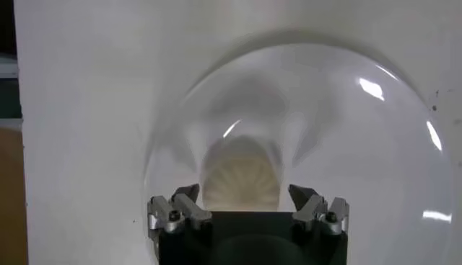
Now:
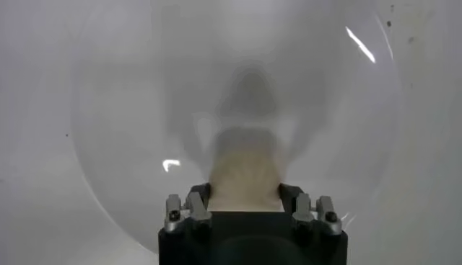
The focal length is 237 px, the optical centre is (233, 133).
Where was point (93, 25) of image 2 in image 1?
[162, 120]
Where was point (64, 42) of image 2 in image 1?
[135, 136]
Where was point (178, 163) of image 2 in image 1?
hidden
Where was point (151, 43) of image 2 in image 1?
[216, 136]
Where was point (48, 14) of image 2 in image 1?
[122, 112]
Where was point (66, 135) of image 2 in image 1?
[135, 222]
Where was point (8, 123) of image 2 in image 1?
[83, 212]
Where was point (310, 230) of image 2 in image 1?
on the gripper
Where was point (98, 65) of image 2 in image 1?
[167, 157]
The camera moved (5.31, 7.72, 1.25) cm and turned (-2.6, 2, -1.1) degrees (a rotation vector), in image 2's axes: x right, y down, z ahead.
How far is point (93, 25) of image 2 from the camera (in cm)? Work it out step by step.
In image 1: (162, 120)
Lens distortion: small
Without the rotation = (162, 120) rotated by (2.6, -2, 1.1) degrees = (153, 108)
Shift in y = 108 − 25 = 83 px
Pixels from centre = 108 − 133 = -25 px
Depth = (focal length × move down − pixels from centre × move ahead) / shift = (237 × 7.72 − (-25) × 1.25) / 83 = (1829.64 − (-31.25)) / 83 = 1860.89 / 83 = 22.4 cm
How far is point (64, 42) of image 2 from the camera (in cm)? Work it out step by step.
In image 1: (135, 136)
Lens distortion: small
Without the rotation = (135, 136) rotated by (2.6, -2, 1.1) degrees = (125, 123)
Shift in y = 123 − 42 = 81 px
Pixels from centre = 123 − 133 = -10 px
Depth = (focal length × move down − pixels from centre × move ahead) / shift = (237 × 7.72 − (-10) × 1.25) / 81 = (1829.64 − (-12.5)) / 81 = 1842.14 / 81 = 22.7 cm
